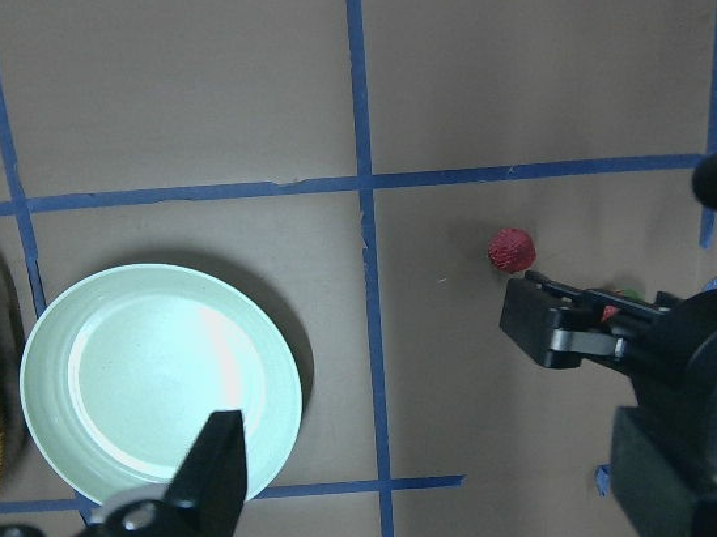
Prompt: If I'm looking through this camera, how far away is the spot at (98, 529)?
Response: Around 9.7 centimetres.

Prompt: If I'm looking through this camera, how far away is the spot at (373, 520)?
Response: Around 48.1 centimetres.

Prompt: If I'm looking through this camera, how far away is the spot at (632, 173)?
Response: Around 41.1 centimetres.

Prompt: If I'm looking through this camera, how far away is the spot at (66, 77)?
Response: Around 40.7 centimetres.

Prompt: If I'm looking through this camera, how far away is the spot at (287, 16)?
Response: Around 39.4 centimetres.

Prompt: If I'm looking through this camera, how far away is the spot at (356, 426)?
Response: Around 46.2 centimetres.

